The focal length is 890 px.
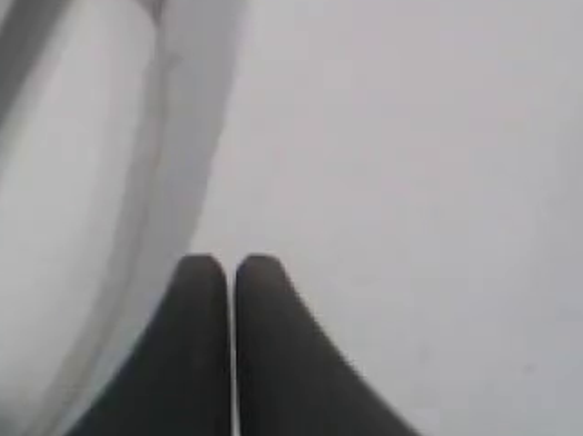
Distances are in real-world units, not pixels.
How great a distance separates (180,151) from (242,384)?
0.472 feet

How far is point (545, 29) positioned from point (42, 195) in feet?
0.441

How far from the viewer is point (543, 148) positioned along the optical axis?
0.728 ft

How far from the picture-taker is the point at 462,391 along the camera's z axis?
0.239 meters

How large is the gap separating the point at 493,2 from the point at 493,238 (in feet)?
0.189

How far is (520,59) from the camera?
0.217 metres

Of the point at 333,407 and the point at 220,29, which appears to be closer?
the point at 333,407

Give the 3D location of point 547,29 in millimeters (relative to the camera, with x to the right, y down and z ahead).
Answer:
(60, -45, 215)

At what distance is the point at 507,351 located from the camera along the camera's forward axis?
235 millimetres

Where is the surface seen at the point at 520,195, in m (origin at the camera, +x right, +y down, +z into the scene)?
(0.055, -0.006, 0.225)

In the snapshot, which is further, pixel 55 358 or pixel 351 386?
pixel 55 358

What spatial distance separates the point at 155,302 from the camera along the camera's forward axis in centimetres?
24.2

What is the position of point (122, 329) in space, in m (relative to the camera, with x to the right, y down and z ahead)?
(-0.046, 0.030, 0.244)

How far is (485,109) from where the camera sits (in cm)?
22.1

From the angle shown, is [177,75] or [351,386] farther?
[177,75]

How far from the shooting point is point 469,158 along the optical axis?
0.224 metres

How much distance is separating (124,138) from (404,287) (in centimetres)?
8.1

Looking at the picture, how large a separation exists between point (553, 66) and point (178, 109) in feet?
0.301

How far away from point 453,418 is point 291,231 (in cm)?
6.2

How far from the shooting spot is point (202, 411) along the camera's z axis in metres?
0.083

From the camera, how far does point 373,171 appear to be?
0.747 feet
